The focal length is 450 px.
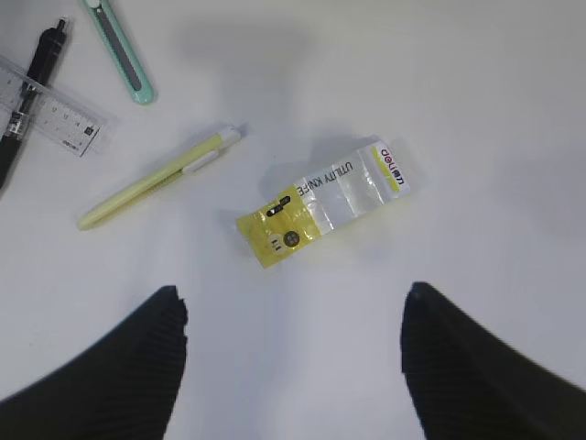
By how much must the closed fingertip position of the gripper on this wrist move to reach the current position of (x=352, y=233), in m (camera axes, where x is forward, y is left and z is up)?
(0.192, -0.042, 0.005)

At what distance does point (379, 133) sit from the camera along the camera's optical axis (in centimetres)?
31.8

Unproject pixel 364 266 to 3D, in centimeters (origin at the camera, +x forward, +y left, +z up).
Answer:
(31.0, -4.8, -4.3)

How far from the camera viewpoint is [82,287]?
1.044 ft

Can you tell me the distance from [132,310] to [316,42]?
231 mm

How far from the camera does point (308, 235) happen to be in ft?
0.962

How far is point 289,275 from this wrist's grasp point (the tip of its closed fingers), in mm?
193

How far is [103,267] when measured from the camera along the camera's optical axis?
319mm

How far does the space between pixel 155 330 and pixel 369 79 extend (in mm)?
268

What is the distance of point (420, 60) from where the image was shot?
32.1 cm

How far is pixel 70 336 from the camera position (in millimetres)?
316

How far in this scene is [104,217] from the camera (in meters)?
0.314

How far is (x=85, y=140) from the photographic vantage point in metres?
0.316

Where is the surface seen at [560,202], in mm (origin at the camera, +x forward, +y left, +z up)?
(307, -180, 1)

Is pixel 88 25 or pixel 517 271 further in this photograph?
pixel 88 25

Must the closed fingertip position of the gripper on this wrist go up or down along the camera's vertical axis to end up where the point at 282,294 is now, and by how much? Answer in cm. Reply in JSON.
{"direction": "down", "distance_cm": 3.8}

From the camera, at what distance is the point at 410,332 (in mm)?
111

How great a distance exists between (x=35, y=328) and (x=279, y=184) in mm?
199

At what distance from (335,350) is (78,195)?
21.2cm

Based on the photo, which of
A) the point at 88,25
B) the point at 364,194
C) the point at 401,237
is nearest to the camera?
the point at 364,194

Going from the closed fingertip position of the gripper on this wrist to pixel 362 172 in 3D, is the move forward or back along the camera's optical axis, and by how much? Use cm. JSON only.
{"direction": "forward", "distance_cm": 16.6}

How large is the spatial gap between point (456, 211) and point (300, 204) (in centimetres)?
10.9

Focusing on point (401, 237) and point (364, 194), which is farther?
point (401, 237)

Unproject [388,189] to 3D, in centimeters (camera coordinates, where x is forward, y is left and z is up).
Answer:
(28.6, -6.0, 0.9)

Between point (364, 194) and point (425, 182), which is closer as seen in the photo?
point (364, 194)

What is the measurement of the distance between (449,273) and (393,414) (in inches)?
3.98

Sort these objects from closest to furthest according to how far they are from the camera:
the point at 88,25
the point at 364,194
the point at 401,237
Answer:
the point at 364,194 < the point at 401,237 < the point at 88,25
